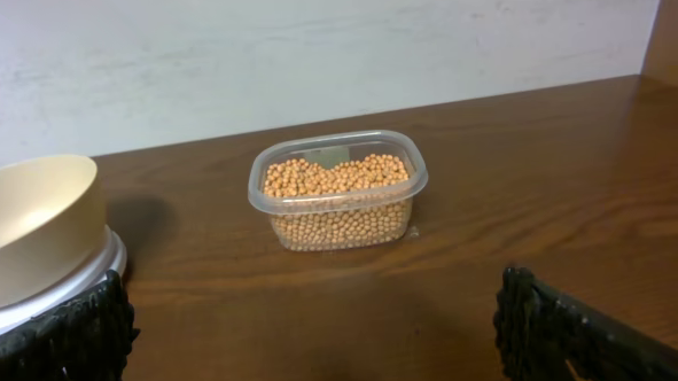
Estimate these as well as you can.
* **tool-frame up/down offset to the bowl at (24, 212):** 5 inches down.
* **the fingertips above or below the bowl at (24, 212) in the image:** Below.
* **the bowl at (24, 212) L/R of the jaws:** Left.
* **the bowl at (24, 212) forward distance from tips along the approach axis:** 10 inches.
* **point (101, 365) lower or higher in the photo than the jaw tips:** Lower.
